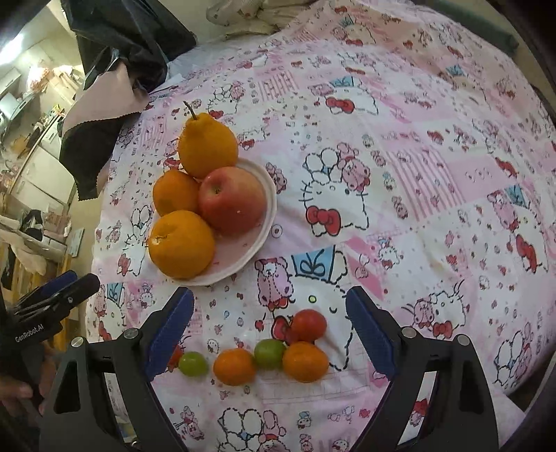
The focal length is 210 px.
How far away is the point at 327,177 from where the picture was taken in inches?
10.67

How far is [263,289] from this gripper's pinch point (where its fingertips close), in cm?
11.4

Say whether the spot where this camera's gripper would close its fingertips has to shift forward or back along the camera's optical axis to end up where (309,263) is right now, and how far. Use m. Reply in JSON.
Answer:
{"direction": "forward", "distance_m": 0.107}

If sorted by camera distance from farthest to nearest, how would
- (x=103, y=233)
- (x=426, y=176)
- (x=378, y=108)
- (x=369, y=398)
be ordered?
1. (x=103, y=233)
2. (x=378, y=108)
3. (x=426, y=176)
4. (x=369, y=398)

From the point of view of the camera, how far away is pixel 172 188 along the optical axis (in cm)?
25.4

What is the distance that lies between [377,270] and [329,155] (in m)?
0.170

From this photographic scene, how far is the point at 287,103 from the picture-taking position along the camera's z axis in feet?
1.160

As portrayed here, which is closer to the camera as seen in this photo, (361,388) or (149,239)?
(361,388)

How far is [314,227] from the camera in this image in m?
0.250

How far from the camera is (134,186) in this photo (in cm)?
39.2

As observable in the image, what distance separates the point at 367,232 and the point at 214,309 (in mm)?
201

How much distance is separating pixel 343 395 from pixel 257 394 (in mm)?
92

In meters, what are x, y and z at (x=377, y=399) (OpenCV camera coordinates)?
(0.109, 0.170, 0.144)

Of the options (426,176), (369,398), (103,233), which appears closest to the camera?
(369,398)

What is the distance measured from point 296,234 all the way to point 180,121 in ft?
1.372

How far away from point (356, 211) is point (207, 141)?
7.79 inches

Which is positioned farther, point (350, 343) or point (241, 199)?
point (241, 199)

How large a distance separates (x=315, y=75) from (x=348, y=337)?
0.475 metres

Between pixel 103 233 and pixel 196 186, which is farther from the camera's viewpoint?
pixel 103 233

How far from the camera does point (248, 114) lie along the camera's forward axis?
381mm

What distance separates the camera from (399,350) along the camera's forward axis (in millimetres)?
60

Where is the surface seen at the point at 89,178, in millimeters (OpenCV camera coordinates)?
(-521, -153, 446)

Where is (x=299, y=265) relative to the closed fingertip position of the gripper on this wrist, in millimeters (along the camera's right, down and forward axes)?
(33, 2, 110)

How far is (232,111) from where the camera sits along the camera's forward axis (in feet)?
1.320

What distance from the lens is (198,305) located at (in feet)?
0.820

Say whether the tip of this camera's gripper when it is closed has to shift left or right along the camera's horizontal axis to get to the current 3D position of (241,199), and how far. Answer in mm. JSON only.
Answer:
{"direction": "left", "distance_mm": 32}

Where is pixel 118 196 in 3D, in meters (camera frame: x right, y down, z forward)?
(-0.344, -0.078, 0.398)
